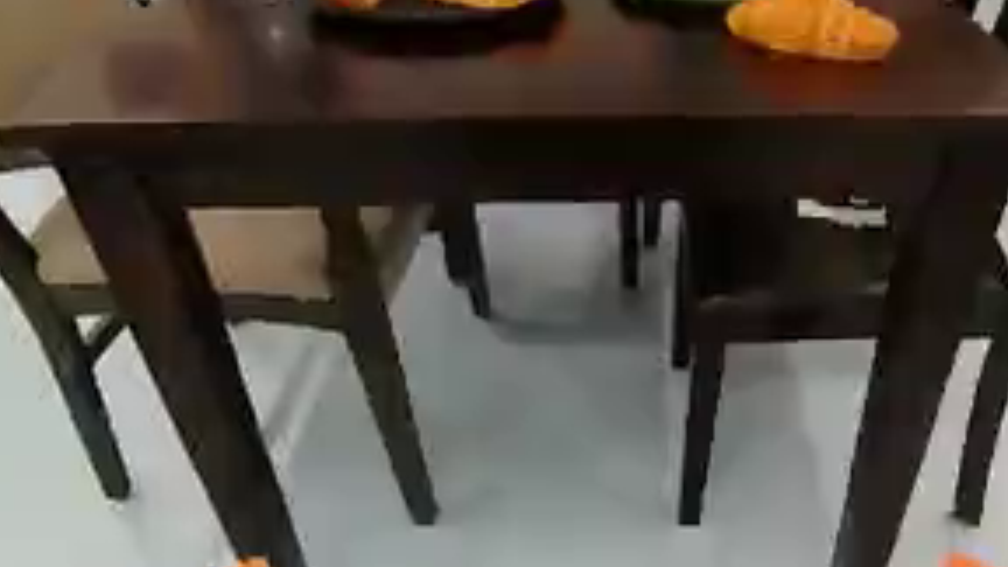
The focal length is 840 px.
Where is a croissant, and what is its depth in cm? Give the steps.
Location: (810, 19)
Opposite edges: (737, 7), (896, 33)
Apparent span = sqrt((896 - 737)**2 + (33 - 7)**2) = 161 px
Physical span ~ 13.1 cm
Depth = focal length * physical span / apparent span = 840 * 13.1 / 161 = 68.3 cm
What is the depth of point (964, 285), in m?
0.708
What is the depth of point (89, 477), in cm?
128.4
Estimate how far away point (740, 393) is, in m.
1.439
